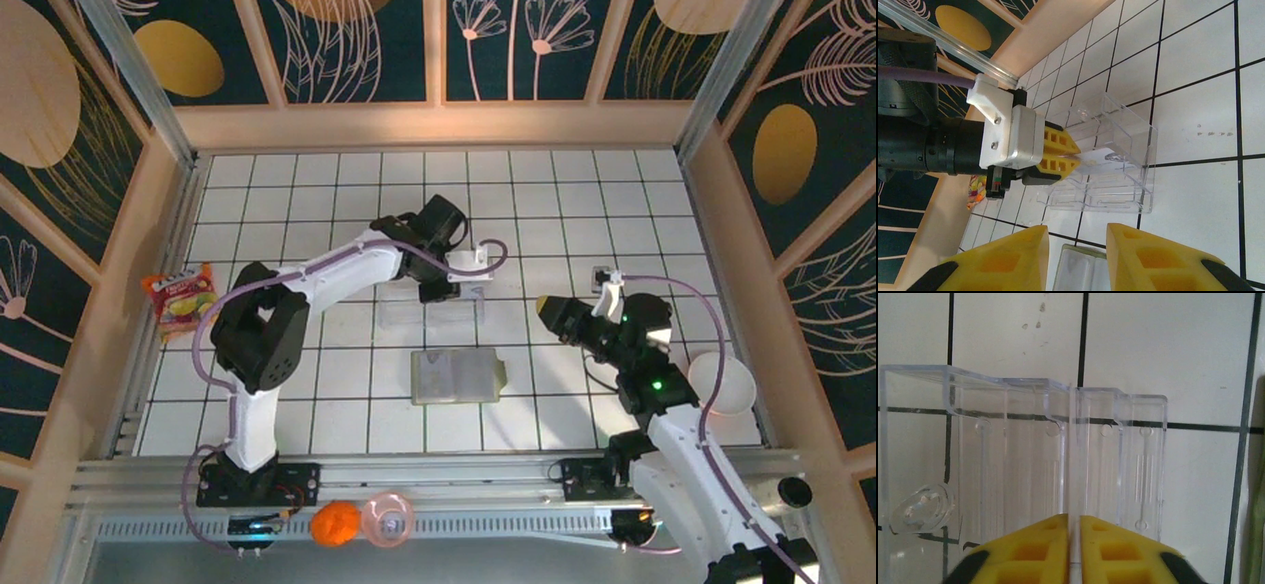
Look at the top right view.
Check the photo: how much farther is point (1083, 72) than the thin pale grey-white credit card @ (1095, 157)? Use a full sentence.
Answer:
Along the viewing axis, point (1083, 72) lies beyond the thin pale grey-white credit card @ (1095, 157) by 0.233 m.
Tell me if point (987, 171) is farther away than point (957, 203).
Answer:
No.
Next, the distance between the thin pale grey-white credit card @ (1095, 157) and point (957, 203). Use a full sentence.
Answer:
A straight line from the thin pale grey-white credit card @ (1095, 157) to point (957, 203) would be 0.664 m long.
How far back from the lens is point (1165, 148)? Use a full sentence.
Answer:
In this image, the depth of point (1165, 148) is roughly 0.276 m.
Where along the depth axis is point (1105, 163), counting from the camera? Use a full sentence.
Answer:
From the viewpoint of this photo, point (1105, 163) is 0.284 m away.
Of point (1028, 279) and point (1018, 138), which is a longer way from the camera? Use a full sentence.
Answer:
Checking point (1028, 279) against point (1018, 138), the farther from the camera turns out to be point (1018, 138).
Now find how far point (1165, 148) is from point (987, 171). Use a full sentence.
Answer:
Taking depth into account, point (987, 171) and point (1165, 148) are 0.197 m apart.
